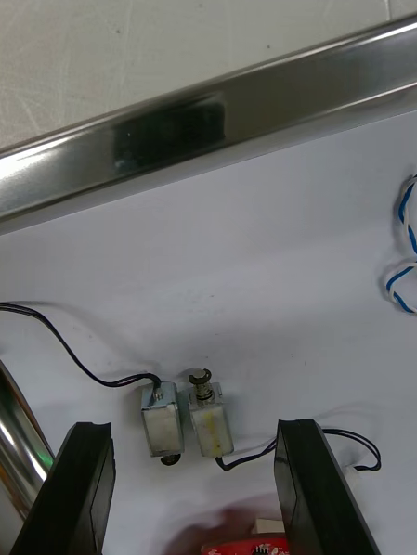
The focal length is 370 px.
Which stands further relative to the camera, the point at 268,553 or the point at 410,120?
the point at 268,553

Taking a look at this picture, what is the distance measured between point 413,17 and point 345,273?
0.065m

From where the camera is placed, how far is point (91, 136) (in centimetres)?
6.4

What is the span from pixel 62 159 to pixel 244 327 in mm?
71

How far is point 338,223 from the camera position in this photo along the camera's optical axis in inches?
4.09

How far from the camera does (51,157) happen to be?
6.4 centimetres

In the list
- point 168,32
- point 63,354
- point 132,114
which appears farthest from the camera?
point 63,354

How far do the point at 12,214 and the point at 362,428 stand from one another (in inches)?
5.18

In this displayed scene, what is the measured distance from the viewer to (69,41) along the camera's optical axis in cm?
8.4

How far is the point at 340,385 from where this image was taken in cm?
12.6

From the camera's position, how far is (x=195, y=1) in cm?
8.4

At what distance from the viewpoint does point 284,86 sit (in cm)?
6.4

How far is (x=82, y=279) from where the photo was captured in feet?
0.333

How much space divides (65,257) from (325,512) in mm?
85

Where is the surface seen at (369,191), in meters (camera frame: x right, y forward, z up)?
(0.045, 0.101, 0.024)

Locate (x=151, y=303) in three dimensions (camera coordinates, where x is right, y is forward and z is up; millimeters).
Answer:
(-17, 107, -8)

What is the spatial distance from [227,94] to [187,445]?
0.366 feet

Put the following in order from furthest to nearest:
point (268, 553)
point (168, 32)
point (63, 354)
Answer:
point (268, 553) > point (63, 354) > point (168, 32)

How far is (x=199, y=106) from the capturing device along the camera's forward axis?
64 millimetres

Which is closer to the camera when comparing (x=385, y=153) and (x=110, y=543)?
(x=385, y=153)

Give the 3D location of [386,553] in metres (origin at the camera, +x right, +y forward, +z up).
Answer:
(0.076, 0.161, -0.117)

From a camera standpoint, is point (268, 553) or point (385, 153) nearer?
point (385, 153)
